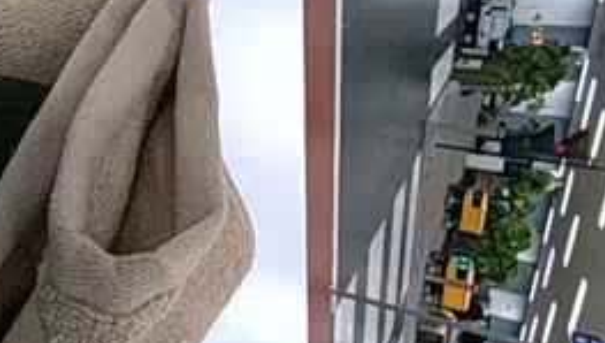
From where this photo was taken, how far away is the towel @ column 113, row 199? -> about 18.4 centimeters
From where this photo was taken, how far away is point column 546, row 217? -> about 903.5 centimeters
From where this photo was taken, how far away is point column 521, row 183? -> about 815.8 centimeters
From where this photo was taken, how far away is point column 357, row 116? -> about 365.4 centimeters
